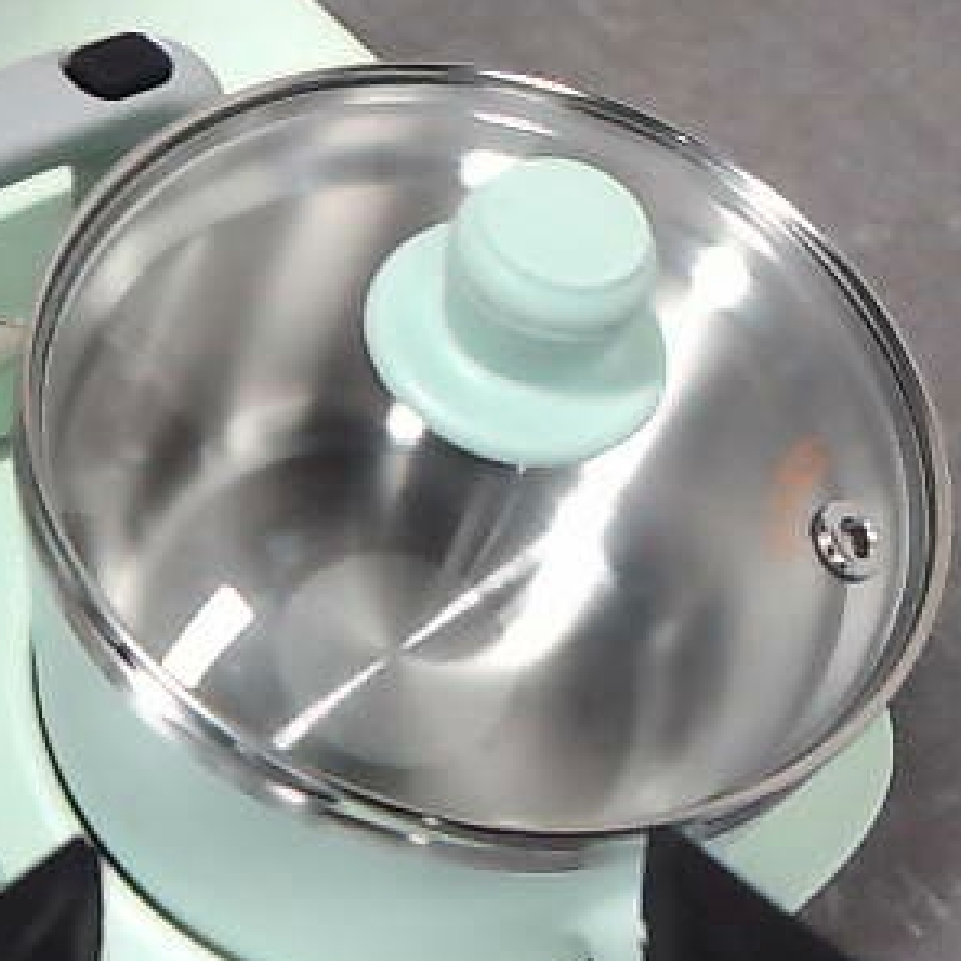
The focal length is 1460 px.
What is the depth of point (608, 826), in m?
0.210
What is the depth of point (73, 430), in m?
0.243
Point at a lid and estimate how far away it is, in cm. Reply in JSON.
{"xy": [485, 462], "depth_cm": 24.1}
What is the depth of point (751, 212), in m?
0.276
